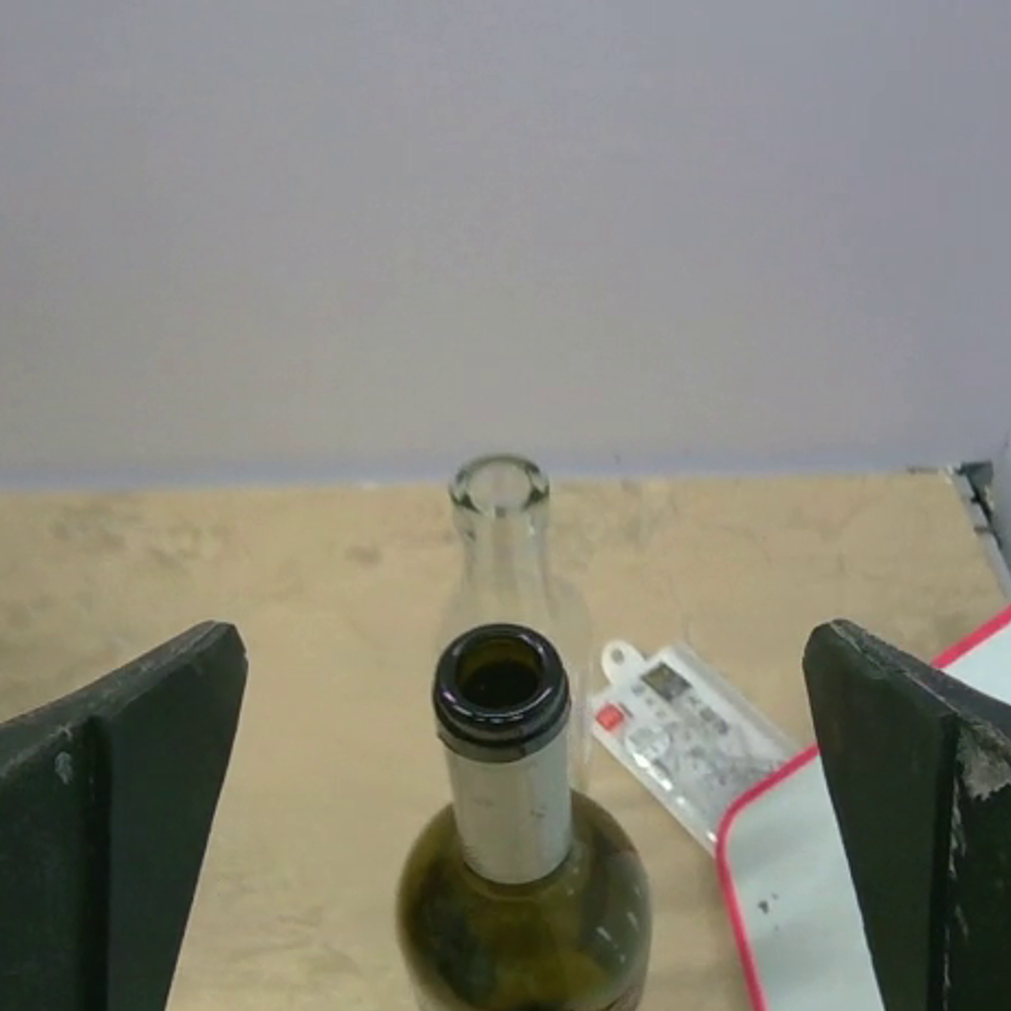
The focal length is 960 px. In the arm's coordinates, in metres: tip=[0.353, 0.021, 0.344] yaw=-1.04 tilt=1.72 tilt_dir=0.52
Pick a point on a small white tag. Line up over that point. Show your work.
Small white tag: at (680, 728)
Going straight down, the gripper lands at: (567, 1006)
Gap right in the image ≈ 0.058 m
Gap up in the image ≈ 0.214 m
Image right, in the arm's axes = (cos(yaw), sin(yaw)) = (cos(-1.04), sin(-1.04)) = (0.506, -0.862)
Image up, in the arm's axes = (-sin(yaw), cos(yaw)) = (0.862, 0.506)
Move = gap right × image right + gap up × image up = 0.058 × (0.506, -0.862) + 0.214 × (0.862, 0.506) = (0.214, 0.058) m
Goal = tip + move = (0.353, 0.021) + (0.214, 0.058) = (0.567, 0.079) m
Distance to move = √(0.214² + 0.058²) = 0.222 m
Already lined up (within 0.02 m)? 0.222 ≥ 0.02, so no
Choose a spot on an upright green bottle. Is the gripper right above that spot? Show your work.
Upright green bottle: at (506, 757)
Going straight down, the gripper lands at: (567, 1006)
Gap right in the image ≈ -0.008 m
Gap up in the image ≈ 0.015 m
Image right, in the arm's axes = (cos(yaw), sin(yaw)) = (cos(-1.04), sin(-1.04)) = (0.506, -0.862)
Image up, in the arm's axes = (-sin(yaw), cos(yaw)) = (0.862, 0.506)
Move = gap right × image right + gap up × image up = -0.008 × (0.506, -0.862) + 0.015 × (0.862, 0.506) = (0.009, 0.014) m
Goal = tip + move = (0.353, 0.021) + (0.009, 0.014) = (0.362, 0.035) m
Distance to move = √(0.009² + 0.014²) = 0.017 m
Lined up (within 0.02 m)? 0.017 < 0.02, so yes
